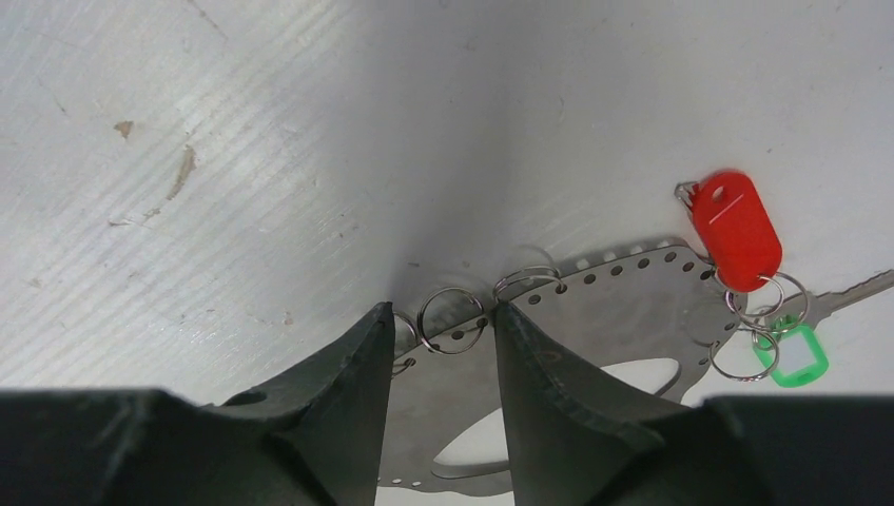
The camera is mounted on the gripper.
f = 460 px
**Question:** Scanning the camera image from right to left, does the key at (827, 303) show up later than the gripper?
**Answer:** no

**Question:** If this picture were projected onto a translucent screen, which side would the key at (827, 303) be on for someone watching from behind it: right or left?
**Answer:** left

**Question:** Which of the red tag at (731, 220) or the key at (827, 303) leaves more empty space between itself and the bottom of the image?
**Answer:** the red tag

